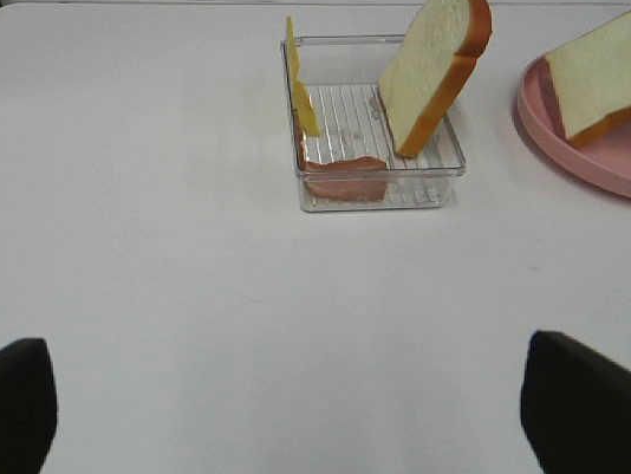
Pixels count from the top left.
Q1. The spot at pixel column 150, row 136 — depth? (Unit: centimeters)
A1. About 52.2 centimeters from the camera.

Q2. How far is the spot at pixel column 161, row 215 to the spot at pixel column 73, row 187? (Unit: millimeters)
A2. ~81 millimeters

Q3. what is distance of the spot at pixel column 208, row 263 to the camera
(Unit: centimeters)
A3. Roughly 43.7 centimeters.

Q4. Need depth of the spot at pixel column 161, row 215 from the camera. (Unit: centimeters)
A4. It's 46.3 centimeters away.

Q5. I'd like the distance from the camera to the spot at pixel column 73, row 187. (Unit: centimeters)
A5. I'd estimate 47.5 centimeters.

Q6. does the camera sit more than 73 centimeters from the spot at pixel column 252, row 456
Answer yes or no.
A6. No

